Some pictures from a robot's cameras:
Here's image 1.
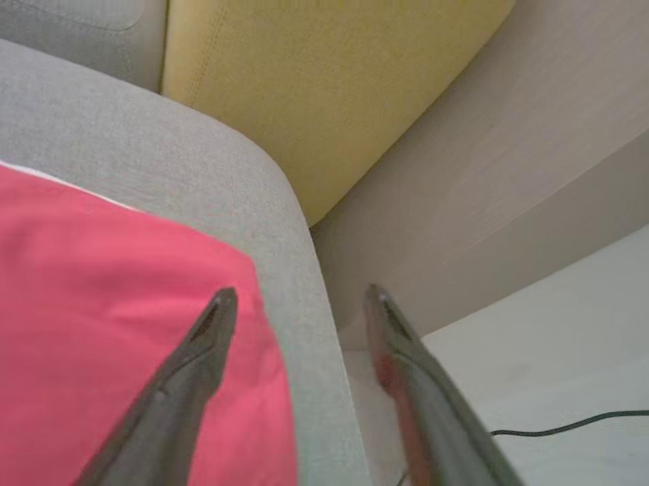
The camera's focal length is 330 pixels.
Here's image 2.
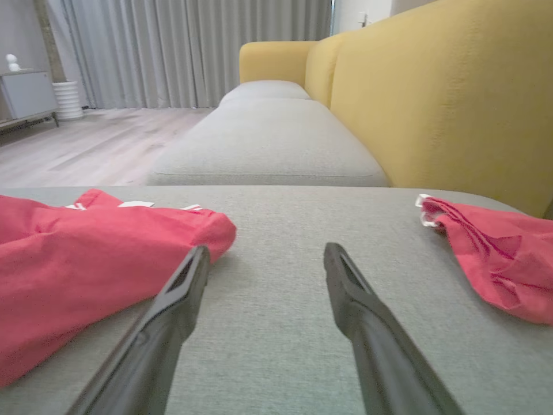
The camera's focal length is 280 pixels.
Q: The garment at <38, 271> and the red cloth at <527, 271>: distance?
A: 334 mm
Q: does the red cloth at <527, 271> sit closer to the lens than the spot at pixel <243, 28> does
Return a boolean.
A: true
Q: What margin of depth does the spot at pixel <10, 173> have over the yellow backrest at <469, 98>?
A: 1029 mm
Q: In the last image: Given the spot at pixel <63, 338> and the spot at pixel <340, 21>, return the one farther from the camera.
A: the spot at pixel <340, 21>
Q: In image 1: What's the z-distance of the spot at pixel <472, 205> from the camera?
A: 430 mm
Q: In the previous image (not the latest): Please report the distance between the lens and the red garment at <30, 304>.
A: 129 mm
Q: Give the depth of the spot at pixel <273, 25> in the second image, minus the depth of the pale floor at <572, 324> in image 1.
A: 2692 mm
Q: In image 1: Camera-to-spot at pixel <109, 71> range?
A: 359 mm
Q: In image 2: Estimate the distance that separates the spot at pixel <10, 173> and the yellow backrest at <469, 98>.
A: 2133 mm
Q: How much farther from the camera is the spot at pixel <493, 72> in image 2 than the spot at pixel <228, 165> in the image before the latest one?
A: 205 mm
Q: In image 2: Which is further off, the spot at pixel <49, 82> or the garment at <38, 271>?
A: the spot at pixel <49, 82>
